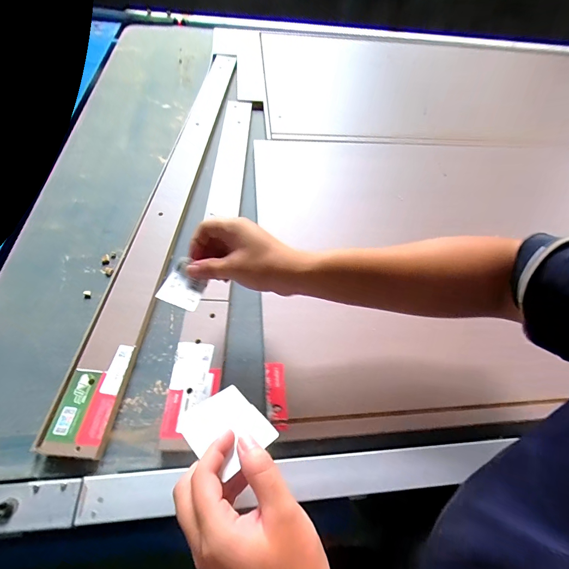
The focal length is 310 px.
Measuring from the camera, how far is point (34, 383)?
37.9 centimetres

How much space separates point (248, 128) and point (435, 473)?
700mm

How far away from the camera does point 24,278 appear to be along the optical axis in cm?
45.5

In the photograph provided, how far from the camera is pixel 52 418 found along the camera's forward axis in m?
0.35

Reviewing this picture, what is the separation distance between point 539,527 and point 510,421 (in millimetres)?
234

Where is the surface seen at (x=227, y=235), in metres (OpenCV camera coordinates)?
(-0.061, -0.052, 0.332)

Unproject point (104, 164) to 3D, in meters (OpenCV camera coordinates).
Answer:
(-0.351, -0.235, 0.608)

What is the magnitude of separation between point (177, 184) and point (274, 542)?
0.54m

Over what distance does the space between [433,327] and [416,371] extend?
0.209 ft

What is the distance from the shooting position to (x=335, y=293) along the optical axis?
0.34 m

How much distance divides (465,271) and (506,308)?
6.8cm

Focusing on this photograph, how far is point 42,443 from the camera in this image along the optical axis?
0.33 meters

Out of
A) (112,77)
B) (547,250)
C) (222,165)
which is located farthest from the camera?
(112,77)

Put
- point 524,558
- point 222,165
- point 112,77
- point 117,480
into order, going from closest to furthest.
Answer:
1. point 524,558
2. point 117,480
3. point 222,165
4. point 112,77

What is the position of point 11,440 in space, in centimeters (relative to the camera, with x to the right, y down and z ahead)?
(-30.2, 17.3, 34.5)

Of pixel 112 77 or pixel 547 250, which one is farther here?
pixel 112 77

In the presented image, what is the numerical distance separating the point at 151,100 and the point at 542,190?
1.07 metres

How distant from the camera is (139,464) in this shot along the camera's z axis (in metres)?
0.34

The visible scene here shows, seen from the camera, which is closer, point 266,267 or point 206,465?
point 206,465

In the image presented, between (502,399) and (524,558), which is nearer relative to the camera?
(524,558)

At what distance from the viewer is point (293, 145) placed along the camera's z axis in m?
0.66

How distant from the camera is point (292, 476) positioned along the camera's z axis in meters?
0.34

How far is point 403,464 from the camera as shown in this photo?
1.155ft
